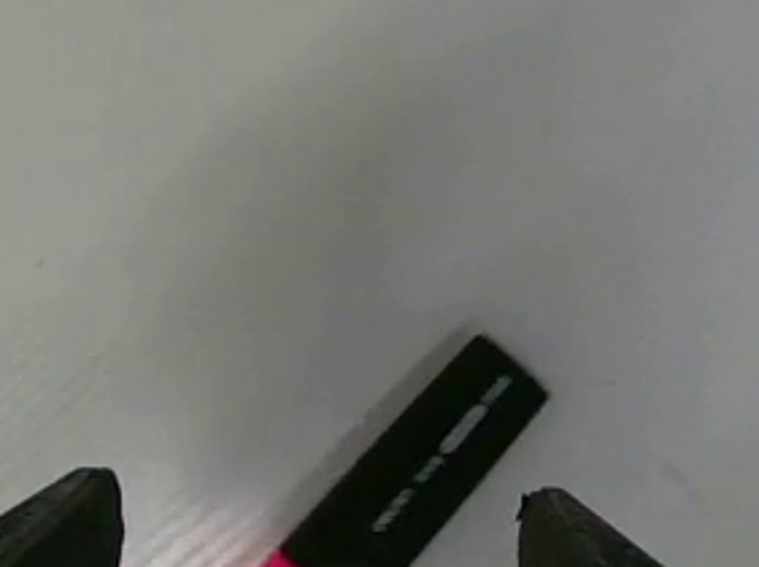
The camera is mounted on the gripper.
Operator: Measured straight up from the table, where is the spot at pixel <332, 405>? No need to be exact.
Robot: It's 0 centimeters up.
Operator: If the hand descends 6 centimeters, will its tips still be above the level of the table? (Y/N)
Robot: Y
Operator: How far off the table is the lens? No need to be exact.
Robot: The camera is at 27 centimeters.
